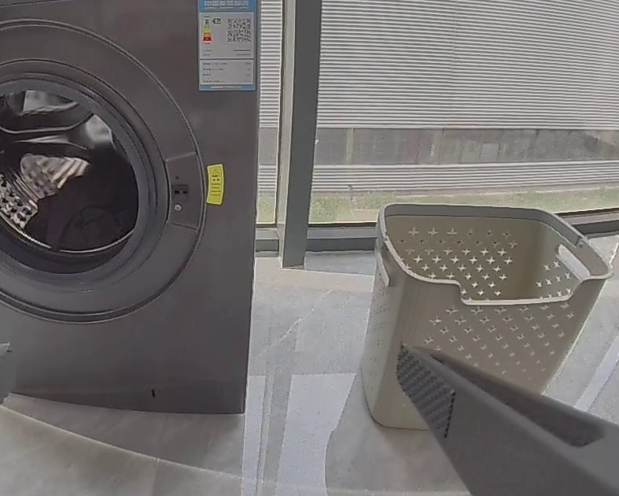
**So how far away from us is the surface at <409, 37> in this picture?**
The camera is 1.001 m from the surface at <409, 37>.

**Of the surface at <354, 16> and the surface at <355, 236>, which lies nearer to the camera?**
The surface at <354, 16>, I think.

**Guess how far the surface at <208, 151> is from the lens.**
Its depth is about 0.470 m.

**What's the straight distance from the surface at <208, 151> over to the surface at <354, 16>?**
Straight line: 0.705 m.

